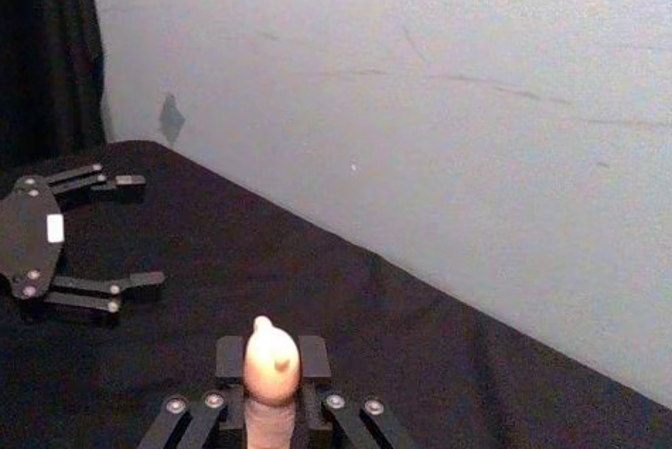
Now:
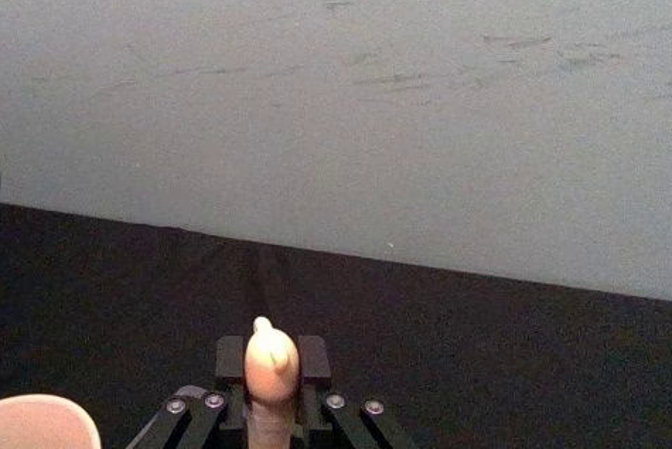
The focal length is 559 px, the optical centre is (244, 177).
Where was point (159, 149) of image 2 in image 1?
[391, 159]
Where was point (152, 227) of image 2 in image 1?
[346, 242]
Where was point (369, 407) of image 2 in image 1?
on the gripper
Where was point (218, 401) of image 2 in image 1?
on the gripper
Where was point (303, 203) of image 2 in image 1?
[580, 294]
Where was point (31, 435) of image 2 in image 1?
out of view
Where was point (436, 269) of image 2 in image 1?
out of view
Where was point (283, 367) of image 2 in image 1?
moved
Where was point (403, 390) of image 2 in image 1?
out of view
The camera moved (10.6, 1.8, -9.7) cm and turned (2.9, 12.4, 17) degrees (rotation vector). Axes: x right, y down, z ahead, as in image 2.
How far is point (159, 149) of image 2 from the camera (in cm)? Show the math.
Same point in image 1: (391, 159)
Lens distortion: small
Without the rotation = (391, 159) rotated by (-2.9, -12.4, -17) degrees = (261, 164)
Parallax in x = 261 - 159 = 102 px
Pixels from centre = 261 - 244 = 17 px
Depth = (focal length * move right - pixels from centre * move ahead) / parallax = (559 * 10.6 - 17 * (-9.7)) / 102 = (5925.4 - (-164.9)) / 102 = 6090.3 / 102 = 59.7 cm
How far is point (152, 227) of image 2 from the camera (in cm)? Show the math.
Same point in image 1: (346, 242)
Lens distortion: small
Without the rotation = (346, 242) rotated by (-2.9, -12.4, -17) degrees = (244, 254)
Parallax in x = 244 - 152 = 92 px
Pixels from centre = 244 - 244 = 0 px
Depth = (focal length * move right - pixels from centre * move ahead) / parallax = (559 * 10.6 - 0 * (-9.7)) / 92 = (5925.4 - 0) / 92 = 5925.4 / 92 = 64.4 cm
